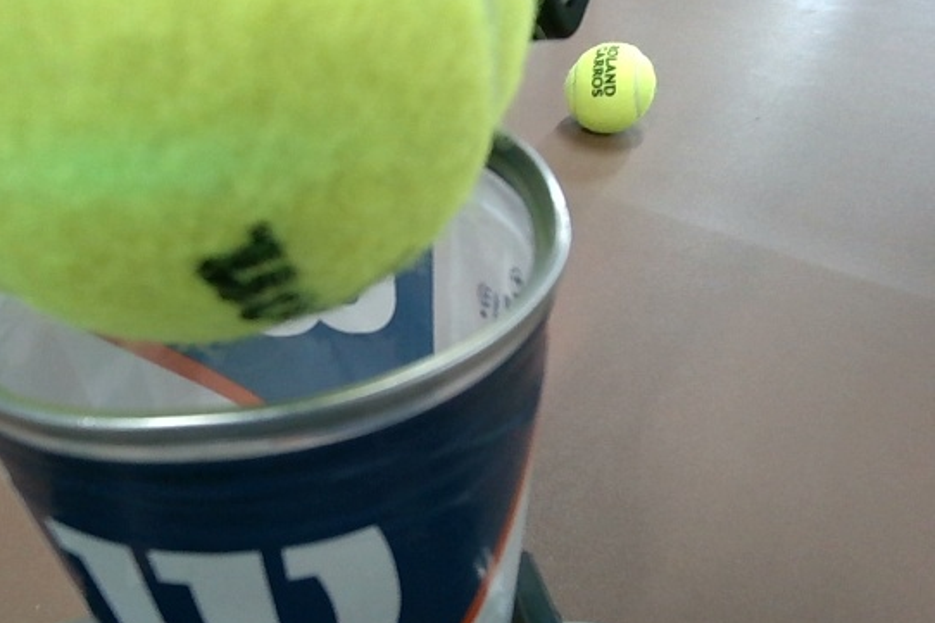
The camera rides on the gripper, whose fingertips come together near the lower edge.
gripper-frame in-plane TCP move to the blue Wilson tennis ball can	0 cm to the left, then 5 cm up
